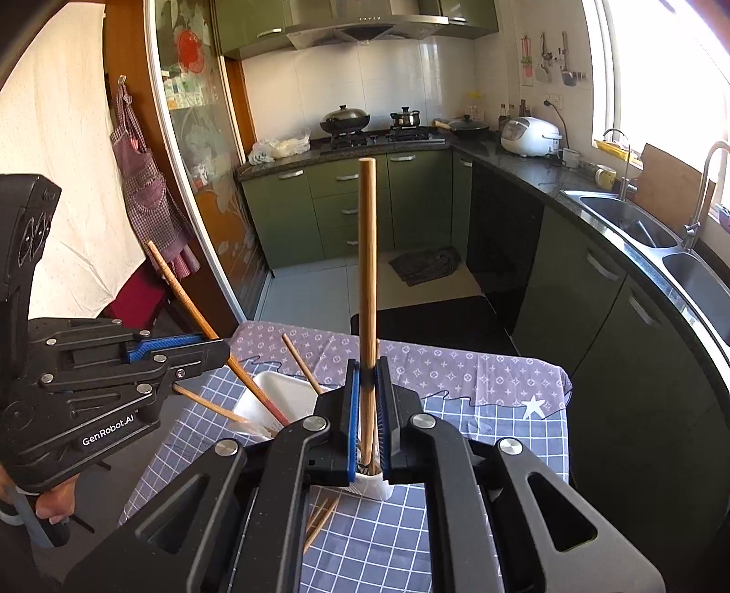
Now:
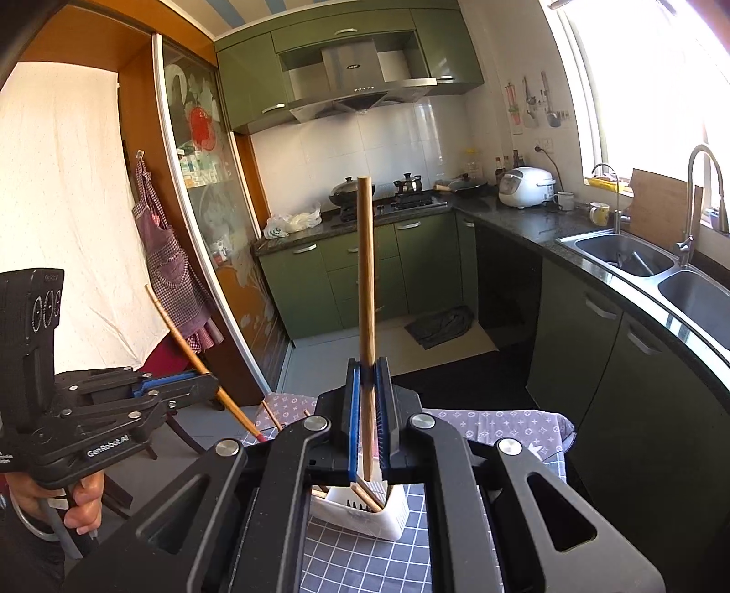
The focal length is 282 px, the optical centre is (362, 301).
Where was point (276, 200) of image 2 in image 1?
[264, 126]
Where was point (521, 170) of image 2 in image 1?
[528, 119]
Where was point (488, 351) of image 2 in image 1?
[473, 295]
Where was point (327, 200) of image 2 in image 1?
[318, 126]
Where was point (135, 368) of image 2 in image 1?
[107, 304]
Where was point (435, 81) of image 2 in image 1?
[446, 20]
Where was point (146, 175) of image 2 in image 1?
[126, 99]
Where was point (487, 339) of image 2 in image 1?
[473, 282]
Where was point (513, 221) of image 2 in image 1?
[512, 167]
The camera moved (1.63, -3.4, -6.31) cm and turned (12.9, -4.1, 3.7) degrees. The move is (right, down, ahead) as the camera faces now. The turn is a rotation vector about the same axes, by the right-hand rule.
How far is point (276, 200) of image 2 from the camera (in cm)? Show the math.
In image 1: (264, 126)
Lens distortion: too large to triangulate
Estimated depth ≈ 202.9 cm
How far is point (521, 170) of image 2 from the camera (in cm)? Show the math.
In image 1: (528, 119)
Lens distortion: too large to triangulate
Estimated depth ≈ 120.0 cm
